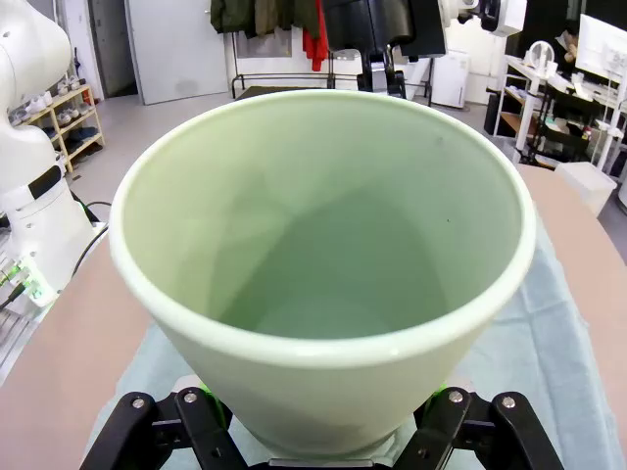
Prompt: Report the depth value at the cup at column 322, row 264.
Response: 0.140 meters

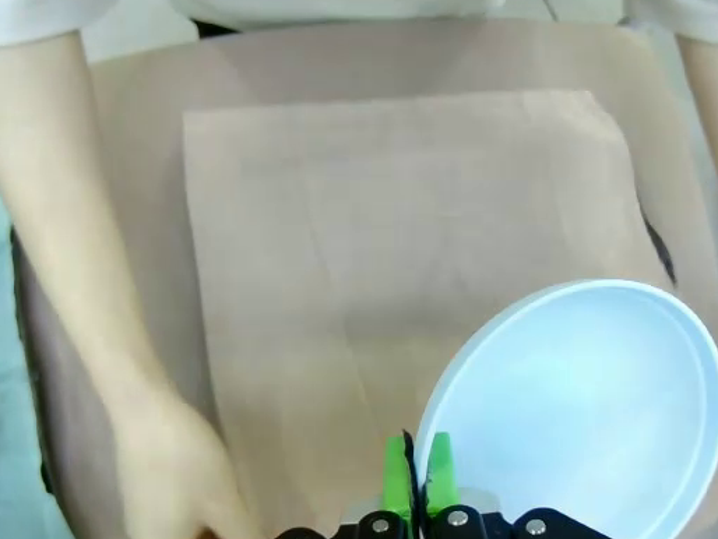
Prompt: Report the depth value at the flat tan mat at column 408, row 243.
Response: 0.431 meters

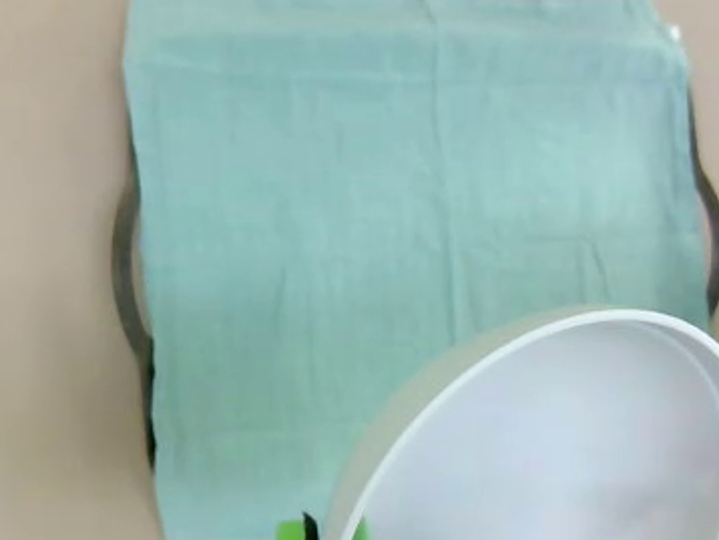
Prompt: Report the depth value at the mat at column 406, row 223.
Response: 0.479 meters

